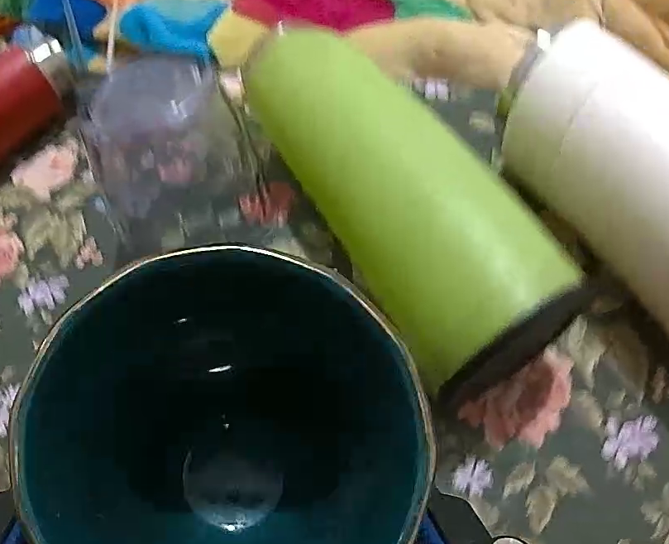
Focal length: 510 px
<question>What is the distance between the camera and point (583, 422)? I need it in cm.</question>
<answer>around 18.3cm</answer>
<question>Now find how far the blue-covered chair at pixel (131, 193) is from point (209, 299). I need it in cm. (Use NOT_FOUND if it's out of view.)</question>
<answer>NOT_FOUND</answer>
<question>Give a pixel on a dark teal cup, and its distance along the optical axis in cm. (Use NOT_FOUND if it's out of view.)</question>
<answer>(226, 442), 12.8cm</answer>
